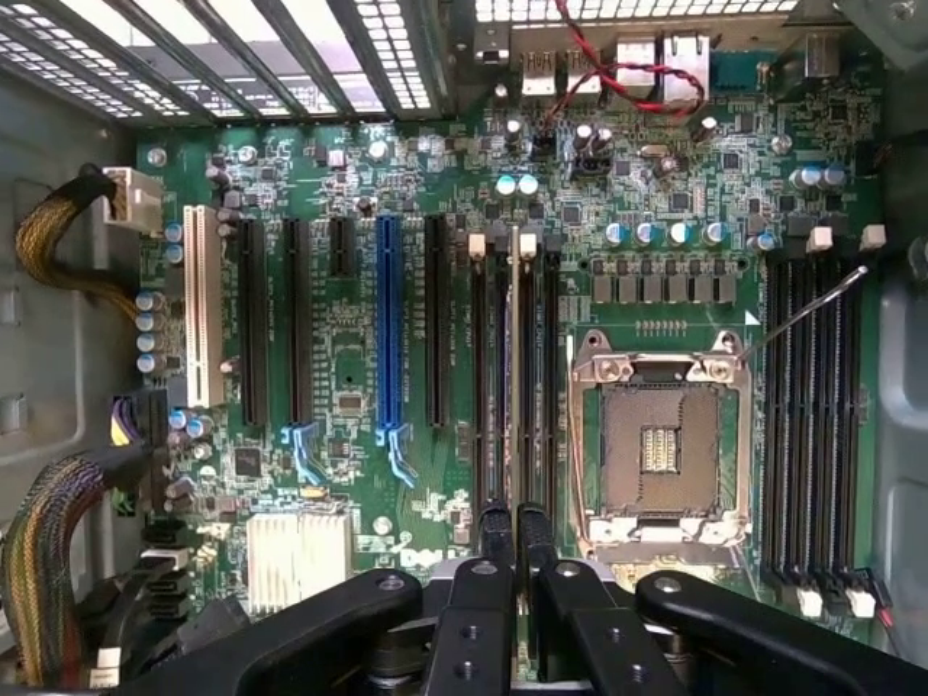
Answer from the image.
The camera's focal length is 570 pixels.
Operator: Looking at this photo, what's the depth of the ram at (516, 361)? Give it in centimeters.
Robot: 24.2 centimeters.
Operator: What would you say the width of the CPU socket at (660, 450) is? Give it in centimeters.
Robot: About 7.5 centimeters.
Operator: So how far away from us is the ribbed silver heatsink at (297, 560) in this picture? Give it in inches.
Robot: Maybe 9.8 inches.
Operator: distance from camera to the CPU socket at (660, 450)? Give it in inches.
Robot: Around 9.6 inches.
